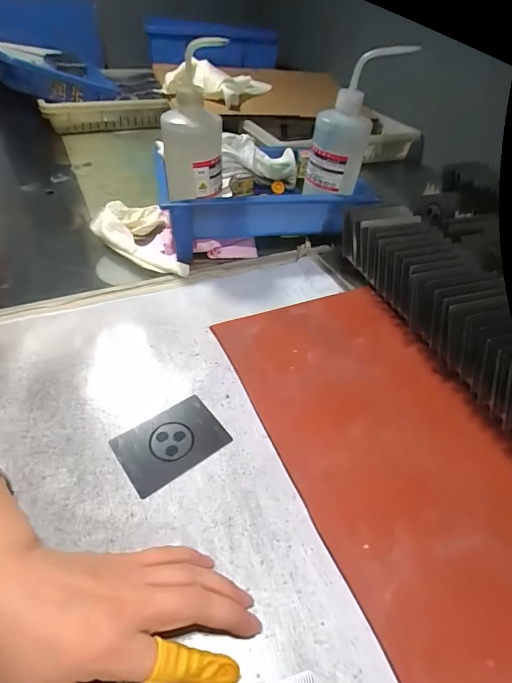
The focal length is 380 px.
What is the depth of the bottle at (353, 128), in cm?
48.1
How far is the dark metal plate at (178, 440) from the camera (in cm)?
32.4
